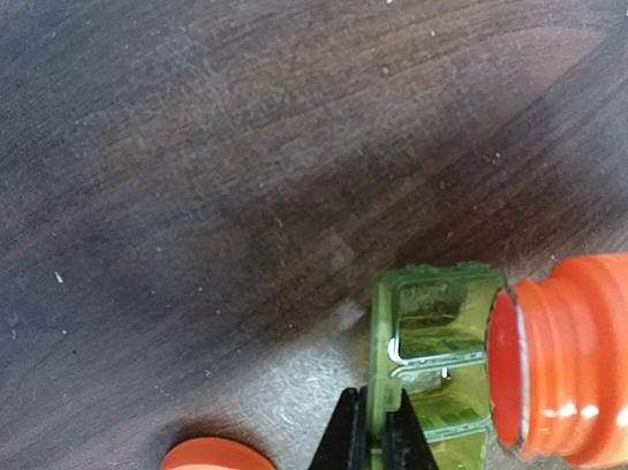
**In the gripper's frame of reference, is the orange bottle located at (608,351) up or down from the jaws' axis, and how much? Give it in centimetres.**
up by 3.9

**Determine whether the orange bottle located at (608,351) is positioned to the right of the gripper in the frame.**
yes

